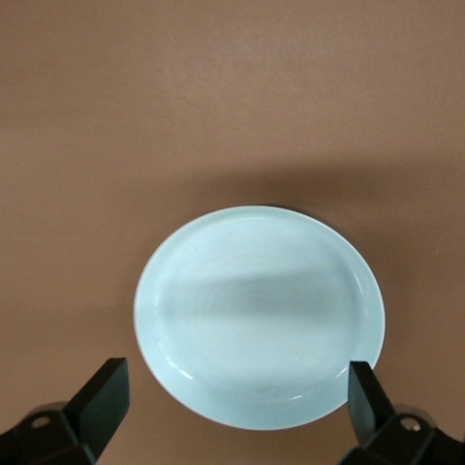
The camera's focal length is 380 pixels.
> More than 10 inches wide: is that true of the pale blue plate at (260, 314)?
No.
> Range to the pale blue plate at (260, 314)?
29.0 centimeters.
